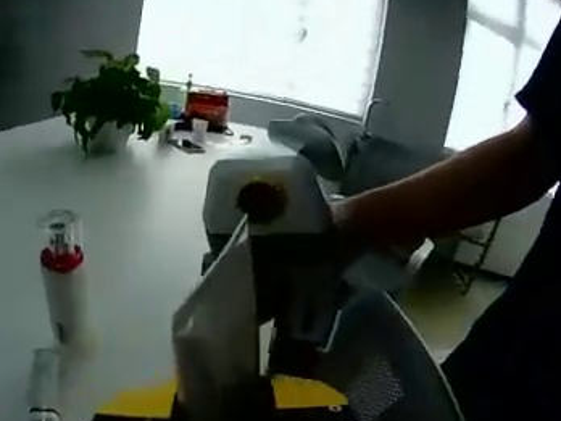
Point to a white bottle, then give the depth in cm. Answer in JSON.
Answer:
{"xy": [60, 281], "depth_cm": 27.4}

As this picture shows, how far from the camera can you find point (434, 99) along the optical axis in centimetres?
230.8

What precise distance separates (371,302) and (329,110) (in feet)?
7.552

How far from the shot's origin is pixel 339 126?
2.451 meters

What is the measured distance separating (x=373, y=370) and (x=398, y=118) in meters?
2.388

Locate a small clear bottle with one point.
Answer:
(45,394)

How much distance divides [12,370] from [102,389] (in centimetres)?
11.0

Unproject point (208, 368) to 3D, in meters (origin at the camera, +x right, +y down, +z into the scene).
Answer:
(-0.019, 0.045, 0.089)

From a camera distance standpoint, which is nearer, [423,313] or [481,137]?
[423,313]

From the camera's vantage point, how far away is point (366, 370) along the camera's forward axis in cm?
28.8

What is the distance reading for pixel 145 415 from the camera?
7.6 cm

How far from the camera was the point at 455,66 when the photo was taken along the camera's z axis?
220.8 centimetres

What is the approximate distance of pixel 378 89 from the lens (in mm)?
2315

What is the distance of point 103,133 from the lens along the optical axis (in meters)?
0.948

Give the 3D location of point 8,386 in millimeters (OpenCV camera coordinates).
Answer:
(-275, 190, 237)

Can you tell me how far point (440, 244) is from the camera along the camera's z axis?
8.745ft

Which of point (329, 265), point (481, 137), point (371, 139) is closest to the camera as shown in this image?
point (329, 265)

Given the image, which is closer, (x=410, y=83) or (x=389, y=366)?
(x=389, y=366)

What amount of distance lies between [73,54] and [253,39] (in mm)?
1474
